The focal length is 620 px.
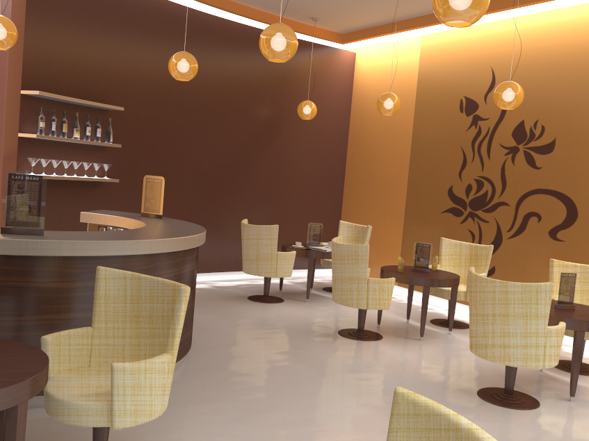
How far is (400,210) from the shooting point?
941cm

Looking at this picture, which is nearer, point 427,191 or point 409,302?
point 409,302

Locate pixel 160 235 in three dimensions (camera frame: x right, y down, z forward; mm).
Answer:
(-1009, 109, 4636)

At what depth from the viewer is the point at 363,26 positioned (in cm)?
937

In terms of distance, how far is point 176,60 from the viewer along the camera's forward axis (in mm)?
6075

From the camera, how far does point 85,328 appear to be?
3.47 metres

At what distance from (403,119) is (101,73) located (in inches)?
176

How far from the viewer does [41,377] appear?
2.71 m

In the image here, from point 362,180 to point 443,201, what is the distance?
1791mm

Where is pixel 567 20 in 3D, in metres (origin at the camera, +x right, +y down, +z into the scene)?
(3.20, -2.34, 7.19)

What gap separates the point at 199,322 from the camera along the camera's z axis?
6.54m

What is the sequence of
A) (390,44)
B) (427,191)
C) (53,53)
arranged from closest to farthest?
(53,53)
(427,191)
(390,44)

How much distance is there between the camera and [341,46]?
10.4 m

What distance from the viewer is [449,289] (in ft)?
23.7

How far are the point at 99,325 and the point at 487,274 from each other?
16.8ft

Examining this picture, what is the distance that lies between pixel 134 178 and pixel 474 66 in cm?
478

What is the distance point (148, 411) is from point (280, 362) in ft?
7.95

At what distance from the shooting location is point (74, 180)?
23.7ft

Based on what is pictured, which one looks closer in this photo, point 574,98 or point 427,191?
point 574,98

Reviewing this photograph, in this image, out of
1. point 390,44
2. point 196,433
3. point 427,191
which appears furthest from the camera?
point 390,44

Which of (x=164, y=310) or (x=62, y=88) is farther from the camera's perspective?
(x=62, y=88)

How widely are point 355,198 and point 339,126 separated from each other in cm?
126

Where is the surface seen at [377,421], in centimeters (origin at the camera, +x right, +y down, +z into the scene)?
(57, 138, 425)
